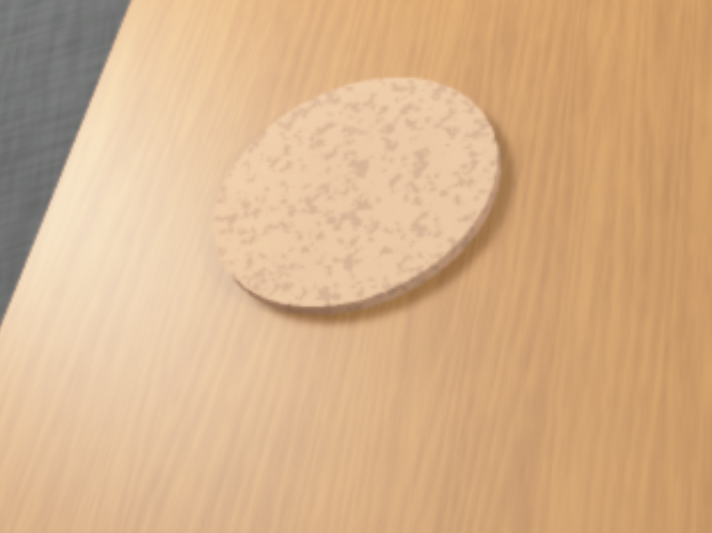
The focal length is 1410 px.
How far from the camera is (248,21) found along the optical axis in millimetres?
503

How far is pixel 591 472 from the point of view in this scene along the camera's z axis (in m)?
0.34

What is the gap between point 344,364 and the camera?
0.39m

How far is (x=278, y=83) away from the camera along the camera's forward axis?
1.562 ft

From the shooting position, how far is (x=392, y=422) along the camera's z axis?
1.221 feet

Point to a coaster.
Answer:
[358,195]

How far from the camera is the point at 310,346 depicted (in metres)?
0.40

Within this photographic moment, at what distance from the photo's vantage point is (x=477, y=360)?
1.230ft
